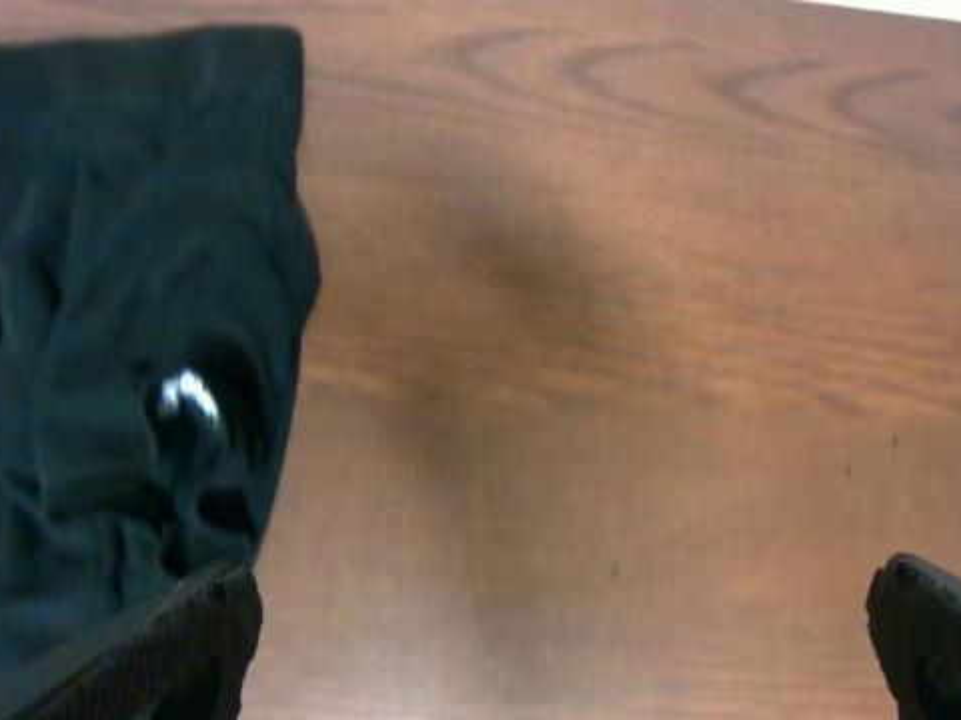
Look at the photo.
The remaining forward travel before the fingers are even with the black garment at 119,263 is 25 centimeters.
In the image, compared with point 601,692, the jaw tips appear higher.
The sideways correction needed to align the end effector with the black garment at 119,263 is 23 centimeters left.
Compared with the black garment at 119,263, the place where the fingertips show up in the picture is lower.
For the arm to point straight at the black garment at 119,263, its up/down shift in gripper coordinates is 3 centimeters down.
